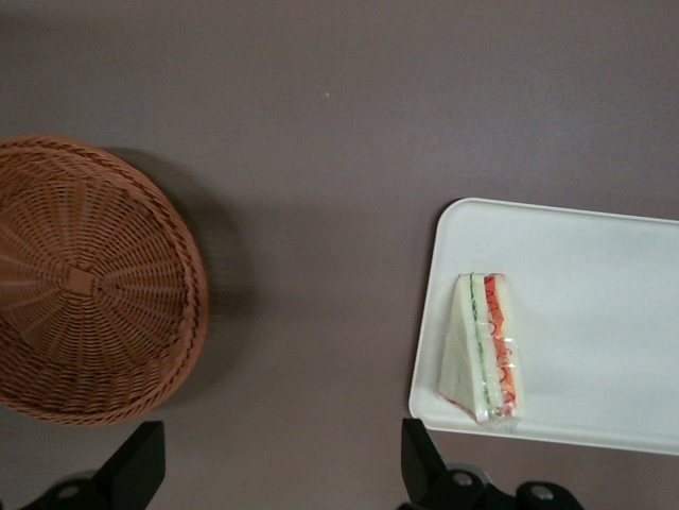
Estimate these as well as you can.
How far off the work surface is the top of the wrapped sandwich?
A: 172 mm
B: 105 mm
B

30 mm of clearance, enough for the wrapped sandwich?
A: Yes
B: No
B

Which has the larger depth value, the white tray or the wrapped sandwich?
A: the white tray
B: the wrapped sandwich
A

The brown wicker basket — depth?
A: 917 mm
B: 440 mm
B

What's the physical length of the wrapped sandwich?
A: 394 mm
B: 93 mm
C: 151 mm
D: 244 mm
C

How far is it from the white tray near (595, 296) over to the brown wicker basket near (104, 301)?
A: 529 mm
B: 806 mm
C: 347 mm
A

